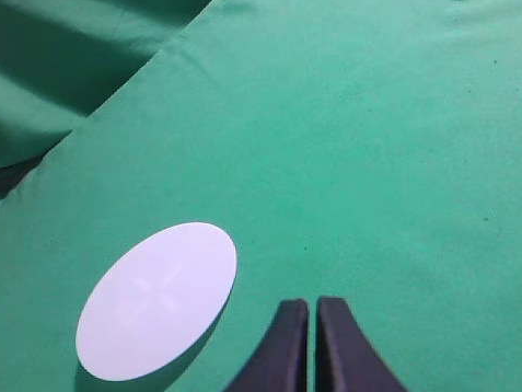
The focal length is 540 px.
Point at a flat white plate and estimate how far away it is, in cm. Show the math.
Pixel: (157, 299)
Edges: (87, 370), (225, 232)
Size in the image = sqrt((225 - 87)^2 + (370 - 232)^2) = 195 px
True size ≈ 11.8 cm
Depth = focal length * true size / size in the image = 540 * 11.8 / 195 = 32.7 cm
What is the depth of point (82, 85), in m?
0.694
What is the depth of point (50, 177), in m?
0.617
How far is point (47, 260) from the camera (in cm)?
48.8
